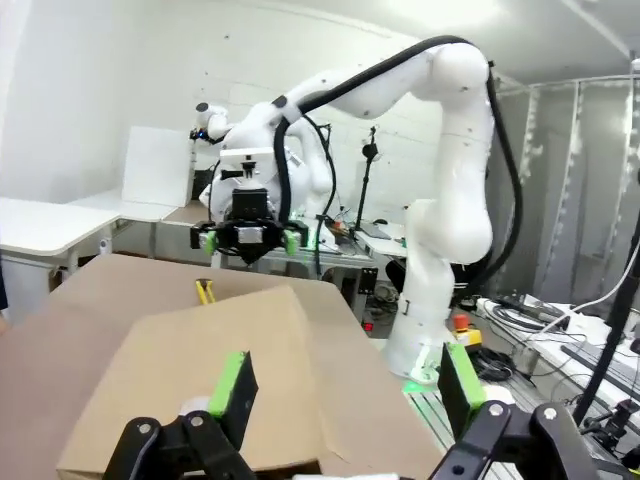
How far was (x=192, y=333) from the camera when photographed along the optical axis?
352 mm

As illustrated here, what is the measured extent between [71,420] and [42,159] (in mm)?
2104

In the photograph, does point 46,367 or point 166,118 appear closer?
point 46,367

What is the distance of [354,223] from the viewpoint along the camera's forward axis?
2.468m

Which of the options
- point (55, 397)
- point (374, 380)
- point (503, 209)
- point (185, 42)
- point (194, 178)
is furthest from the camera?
point (503, 209)

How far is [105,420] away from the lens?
0.681ft

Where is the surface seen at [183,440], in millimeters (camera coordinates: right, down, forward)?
(-40, 57, 90)

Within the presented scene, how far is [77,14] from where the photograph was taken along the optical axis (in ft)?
5.089

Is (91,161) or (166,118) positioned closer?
(91,161)

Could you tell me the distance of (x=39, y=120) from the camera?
60.61 inches

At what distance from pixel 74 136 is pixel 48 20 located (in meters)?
0.894

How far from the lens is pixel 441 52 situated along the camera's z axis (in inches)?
21.79

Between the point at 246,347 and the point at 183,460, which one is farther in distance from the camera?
the point at 246,347

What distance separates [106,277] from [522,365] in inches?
40.48

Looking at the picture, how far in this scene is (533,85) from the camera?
2.894 meters

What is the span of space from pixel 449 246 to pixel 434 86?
300 mm

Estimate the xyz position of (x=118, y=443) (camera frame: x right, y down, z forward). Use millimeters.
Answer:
(-59, 57, 82)

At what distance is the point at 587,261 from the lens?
2328mm

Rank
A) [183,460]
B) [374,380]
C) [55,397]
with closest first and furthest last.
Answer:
[183,460] → [55,397] → [374,380]

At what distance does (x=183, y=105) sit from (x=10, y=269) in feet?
6.739

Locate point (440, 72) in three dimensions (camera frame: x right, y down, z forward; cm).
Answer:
(21.2, -30.7, 57.0)

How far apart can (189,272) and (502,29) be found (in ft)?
9.951

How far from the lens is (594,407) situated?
1.816 feet
